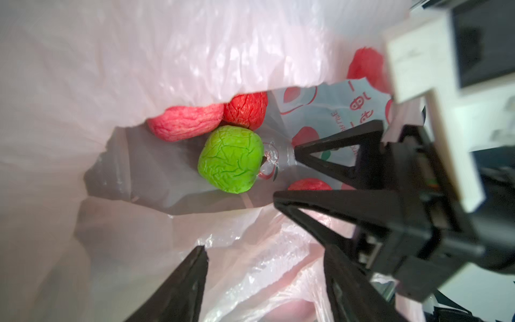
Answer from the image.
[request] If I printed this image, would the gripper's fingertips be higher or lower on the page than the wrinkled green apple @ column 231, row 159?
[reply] lower
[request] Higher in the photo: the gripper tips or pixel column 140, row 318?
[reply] the gripper tips
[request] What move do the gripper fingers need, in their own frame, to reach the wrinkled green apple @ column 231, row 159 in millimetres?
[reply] left by 24 mm, up by 16 mm and forward by 74 mm
